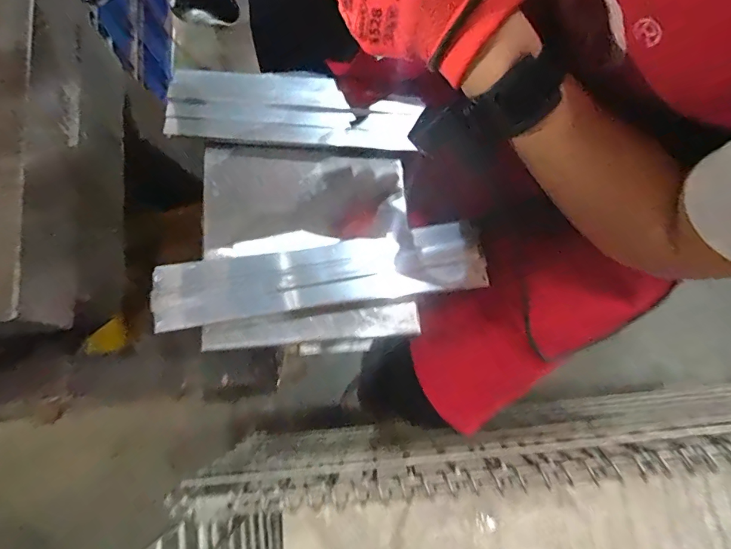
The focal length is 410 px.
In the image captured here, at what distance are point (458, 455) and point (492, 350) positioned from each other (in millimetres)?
143

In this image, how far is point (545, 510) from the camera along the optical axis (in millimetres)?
782

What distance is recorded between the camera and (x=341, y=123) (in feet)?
1.535

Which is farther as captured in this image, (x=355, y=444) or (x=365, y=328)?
(x=355, y=444)

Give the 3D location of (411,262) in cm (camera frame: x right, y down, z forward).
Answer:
(4.7, -1.2, 42.3)

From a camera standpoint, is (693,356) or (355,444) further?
(693,356)

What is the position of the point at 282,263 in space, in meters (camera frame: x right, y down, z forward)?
(-0.086, -0.011, 0.430)

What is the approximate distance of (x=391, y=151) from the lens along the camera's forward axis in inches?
18.35

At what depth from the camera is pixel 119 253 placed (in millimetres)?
436

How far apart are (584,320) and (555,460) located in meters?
0.167

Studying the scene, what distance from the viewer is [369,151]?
466 mm

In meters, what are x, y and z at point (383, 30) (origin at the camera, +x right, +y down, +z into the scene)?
(0.011, -0.149, 0.253)

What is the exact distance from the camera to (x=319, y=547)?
728mm

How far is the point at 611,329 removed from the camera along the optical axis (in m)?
0.408

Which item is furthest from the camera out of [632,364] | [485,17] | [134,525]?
[632,364]

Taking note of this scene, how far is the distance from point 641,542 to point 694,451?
1.235 feet

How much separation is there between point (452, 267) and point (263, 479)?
0.332 m

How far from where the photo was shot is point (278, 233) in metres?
0.451

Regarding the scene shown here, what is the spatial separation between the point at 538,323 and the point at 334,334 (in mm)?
203

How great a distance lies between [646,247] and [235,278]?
354mm

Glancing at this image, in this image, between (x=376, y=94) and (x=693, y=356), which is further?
(x=693, y=356)

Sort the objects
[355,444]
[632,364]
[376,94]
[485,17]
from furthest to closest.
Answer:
1. [632,364]
2. [355,444]
3. [376,94]
4. [485,17]

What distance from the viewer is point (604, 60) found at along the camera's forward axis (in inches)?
11.32
